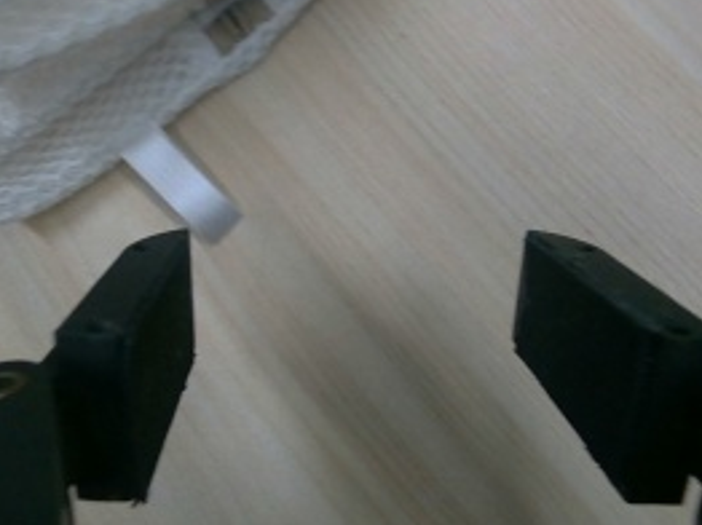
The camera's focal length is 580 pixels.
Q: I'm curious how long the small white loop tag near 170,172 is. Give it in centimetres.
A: End to end, the small white loop tag near 170,172 spans about 3.2 centimetres.
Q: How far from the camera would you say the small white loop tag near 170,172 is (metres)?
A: Relative to the camera, the small white loop tag near 170,172 sits at a depth of 0.145 metres.
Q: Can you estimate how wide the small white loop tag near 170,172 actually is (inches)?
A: The small white loop tag near 170,172 is approximately 0.4 inches in width.
